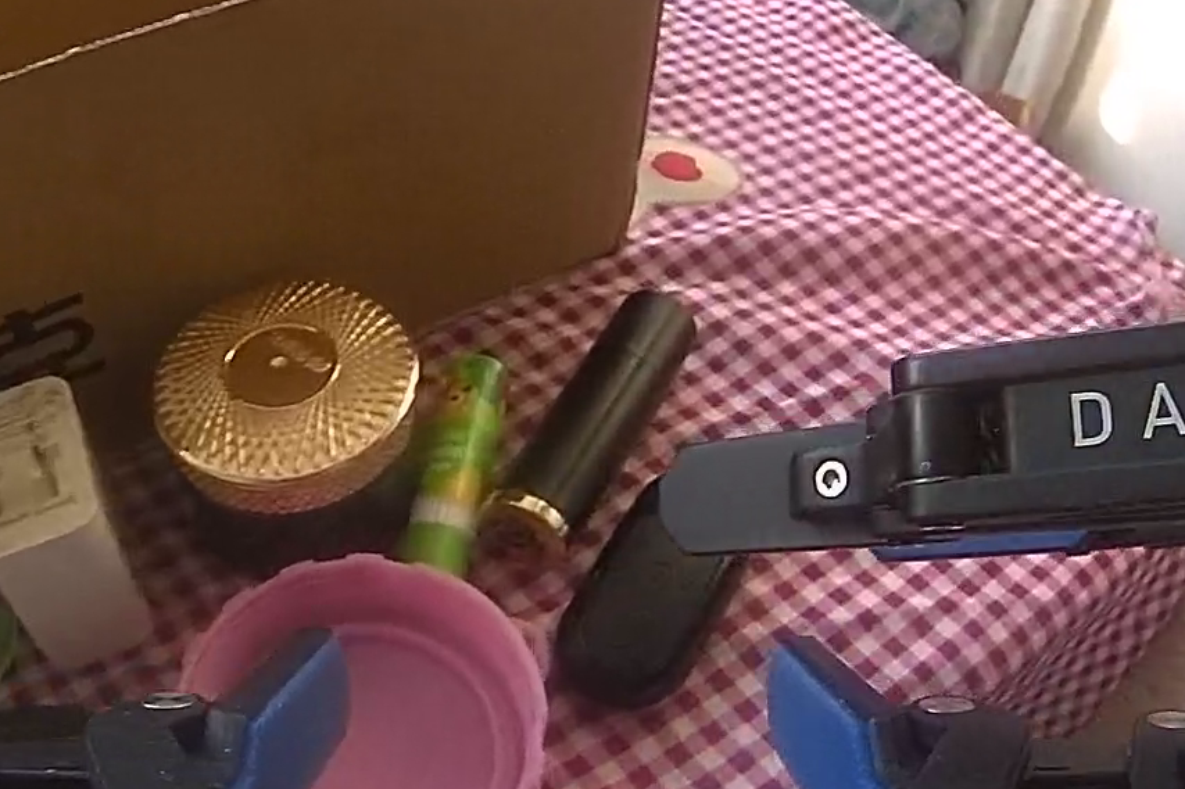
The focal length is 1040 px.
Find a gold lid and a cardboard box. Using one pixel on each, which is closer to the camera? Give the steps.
Gold lid: at (289, 387), depth ≈ 20.3 cm
Cardboard box: at (18, 86), depth ≈ 16.2 cm
Compare the depths: 16.2 < 20.3
Answer: cardboard box
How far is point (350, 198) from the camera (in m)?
0.228
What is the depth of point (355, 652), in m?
0.208
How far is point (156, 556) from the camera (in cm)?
22.2
